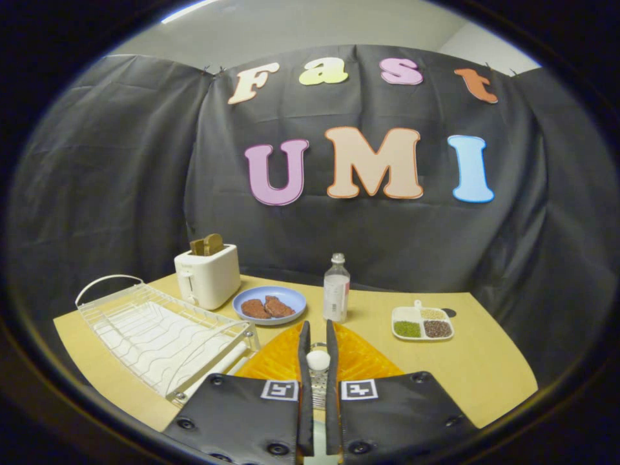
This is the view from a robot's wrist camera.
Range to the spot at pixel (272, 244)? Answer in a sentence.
Its depth is about 34.7 inches.
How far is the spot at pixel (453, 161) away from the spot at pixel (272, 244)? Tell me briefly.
Estimated: 32.0 inches.
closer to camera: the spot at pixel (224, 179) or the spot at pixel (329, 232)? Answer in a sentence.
The spot at pixel (329, 232) is closer to the camera.
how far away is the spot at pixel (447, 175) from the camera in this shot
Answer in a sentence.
That's 24.0 inches.
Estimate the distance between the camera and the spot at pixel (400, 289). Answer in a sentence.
I'd estimate 28.2 inches.
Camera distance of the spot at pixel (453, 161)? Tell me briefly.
23.3 inches from the camera.
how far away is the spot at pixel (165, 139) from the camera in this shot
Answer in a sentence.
It's about 32.1 inches away.
